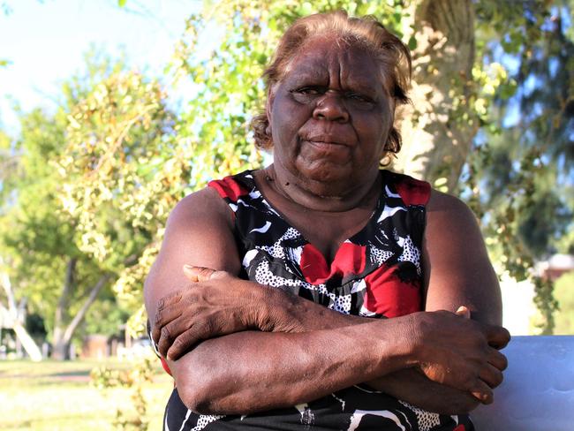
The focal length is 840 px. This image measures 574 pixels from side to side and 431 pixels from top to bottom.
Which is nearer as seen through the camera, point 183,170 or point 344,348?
point 344,348

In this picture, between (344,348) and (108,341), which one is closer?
(344,348)

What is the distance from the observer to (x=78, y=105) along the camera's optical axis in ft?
19.4

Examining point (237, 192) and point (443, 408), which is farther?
point (237, 192)

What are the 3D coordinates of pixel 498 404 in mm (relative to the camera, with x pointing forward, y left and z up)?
(2164, -543, -484)

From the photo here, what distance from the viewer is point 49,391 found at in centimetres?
1545

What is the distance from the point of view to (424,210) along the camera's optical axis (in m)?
2.21

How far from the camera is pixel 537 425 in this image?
2.10m

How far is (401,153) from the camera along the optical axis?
4559 millimetres

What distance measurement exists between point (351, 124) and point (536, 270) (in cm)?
518

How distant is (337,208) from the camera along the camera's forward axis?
89.1 inches

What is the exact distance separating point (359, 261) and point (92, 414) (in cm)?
1062

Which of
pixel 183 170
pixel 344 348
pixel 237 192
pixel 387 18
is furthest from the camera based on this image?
pixel 183 170

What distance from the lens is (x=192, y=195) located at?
220 centimetres

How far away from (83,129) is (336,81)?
13.7 feet

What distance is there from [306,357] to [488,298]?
0.53 m

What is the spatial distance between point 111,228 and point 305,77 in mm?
23212

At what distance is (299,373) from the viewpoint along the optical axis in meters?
1.78

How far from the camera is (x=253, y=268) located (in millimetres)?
2057

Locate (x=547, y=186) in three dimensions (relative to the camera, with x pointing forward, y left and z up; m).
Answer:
(10.66, -3.29, 0.36)

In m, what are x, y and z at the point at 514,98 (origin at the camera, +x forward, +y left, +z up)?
(9.98, -2.70, 1.39)

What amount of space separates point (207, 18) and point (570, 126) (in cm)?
589

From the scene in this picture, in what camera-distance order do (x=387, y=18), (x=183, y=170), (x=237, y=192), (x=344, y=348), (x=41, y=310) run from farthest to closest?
(x=41, y=310), (x=183, y=170), (x=387, y=18), (x=237, y=192), (x=344, y=348)
